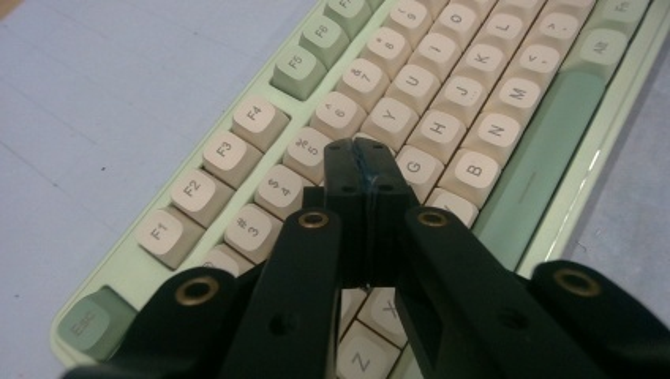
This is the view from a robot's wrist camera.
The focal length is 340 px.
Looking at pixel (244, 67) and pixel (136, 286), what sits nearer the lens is pixel (136, 286).
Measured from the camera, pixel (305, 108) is 14.5 centimetres away.
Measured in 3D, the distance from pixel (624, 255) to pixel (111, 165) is 24.5 centimetres.
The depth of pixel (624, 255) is 13.2 centimetres.
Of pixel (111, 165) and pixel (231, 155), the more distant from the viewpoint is pixel (111, 165).
